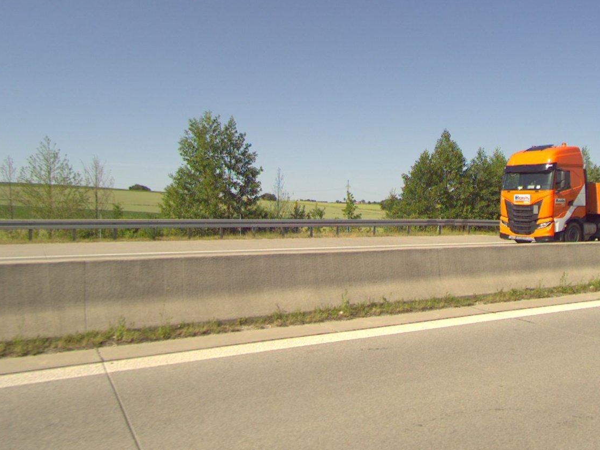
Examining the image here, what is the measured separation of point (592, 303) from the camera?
25.0 feet

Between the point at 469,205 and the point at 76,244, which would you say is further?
the point at 469,205

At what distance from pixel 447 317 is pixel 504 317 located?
804 millimetres

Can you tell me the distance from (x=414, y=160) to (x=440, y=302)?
1047 inches

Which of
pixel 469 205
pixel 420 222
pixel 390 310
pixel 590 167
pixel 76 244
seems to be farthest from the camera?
pixel 469 205

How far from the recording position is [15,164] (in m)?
22.7

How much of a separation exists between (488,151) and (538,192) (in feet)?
57.7

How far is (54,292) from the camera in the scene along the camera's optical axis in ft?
18.7

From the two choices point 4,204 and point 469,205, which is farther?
point 469,205

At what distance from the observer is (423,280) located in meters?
7.86

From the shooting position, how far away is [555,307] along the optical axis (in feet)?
24.2

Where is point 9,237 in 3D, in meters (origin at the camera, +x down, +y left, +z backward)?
(0.36, 9.52, -17.97)

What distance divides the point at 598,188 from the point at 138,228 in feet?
61.8

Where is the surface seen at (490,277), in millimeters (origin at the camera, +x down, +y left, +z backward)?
(835, -3136, -8540)

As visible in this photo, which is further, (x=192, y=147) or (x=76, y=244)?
(x=192, y=147)

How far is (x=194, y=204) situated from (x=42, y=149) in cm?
728

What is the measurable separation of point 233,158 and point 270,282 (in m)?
19.5

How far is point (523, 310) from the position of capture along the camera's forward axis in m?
7.15

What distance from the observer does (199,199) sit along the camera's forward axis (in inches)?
993

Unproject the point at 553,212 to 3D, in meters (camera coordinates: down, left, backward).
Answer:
(-0.48, -9.93, -20.03)

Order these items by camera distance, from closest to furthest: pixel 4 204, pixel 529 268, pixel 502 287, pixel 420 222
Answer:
pixel 502 287
pixel 529 268
pixel 4 204
pixel 420 222

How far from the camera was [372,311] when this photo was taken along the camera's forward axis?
6965 mm

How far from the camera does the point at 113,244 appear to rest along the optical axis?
644 inches
